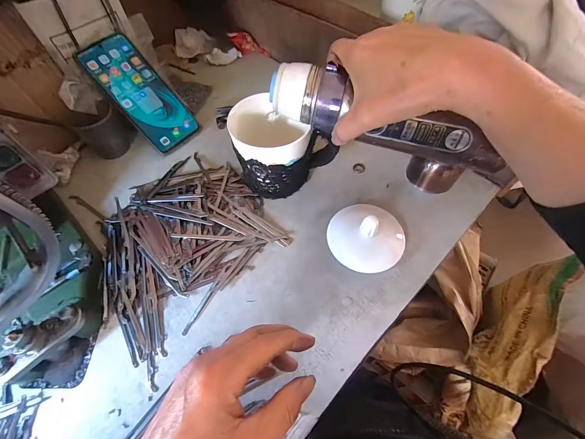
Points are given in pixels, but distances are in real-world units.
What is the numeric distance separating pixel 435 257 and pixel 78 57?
518mm

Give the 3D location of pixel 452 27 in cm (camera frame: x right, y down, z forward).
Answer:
(24.7, -29.6, 43.9)

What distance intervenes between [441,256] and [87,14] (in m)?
0.54

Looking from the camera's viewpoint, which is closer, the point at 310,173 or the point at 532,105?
the point at 532,105

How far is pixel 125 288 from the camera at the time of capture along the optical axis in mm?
308

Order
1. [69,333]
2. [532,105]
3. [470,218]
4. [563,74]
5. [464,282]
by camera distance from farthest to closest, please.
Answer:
[464,282] → [563,74] → [470,218] → [69,333] → [532,105]

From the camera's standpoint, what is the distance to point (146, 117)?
40.8 cm

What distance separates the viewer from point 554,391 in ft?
2.25

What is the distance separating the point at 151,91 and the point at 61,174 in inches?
6.72

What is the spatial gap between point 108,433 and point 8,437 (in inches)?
3.18

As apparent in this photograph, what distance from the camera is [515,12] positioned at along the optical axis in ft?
1.21

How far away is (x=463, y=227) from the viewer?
1.123 ft

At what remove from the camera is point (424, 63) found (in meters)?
0.19

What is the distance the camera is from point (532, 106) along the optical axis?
0.18 meters

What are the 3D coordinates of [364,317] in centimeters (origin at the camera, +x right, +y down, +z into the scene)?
(7.5, 10.1, 29.3)

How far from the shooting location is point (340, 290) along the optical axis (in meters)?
0.31

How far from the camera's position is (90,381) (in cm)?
27.1

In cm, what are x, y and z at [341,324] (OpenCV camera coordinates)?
(5.0, 10.8, 29.2)

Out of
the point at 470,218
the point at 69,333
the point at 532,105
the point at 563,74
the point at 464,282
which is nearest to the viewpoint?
the point at 532,105

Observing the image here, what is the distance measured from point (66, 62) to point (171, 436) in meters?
0.47

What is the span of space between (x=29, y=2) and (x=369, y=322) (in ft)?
1.75

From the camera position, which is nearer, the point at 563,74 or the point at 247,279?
the point at 247,279

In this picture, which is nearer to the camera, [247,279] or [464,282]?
[247,279]
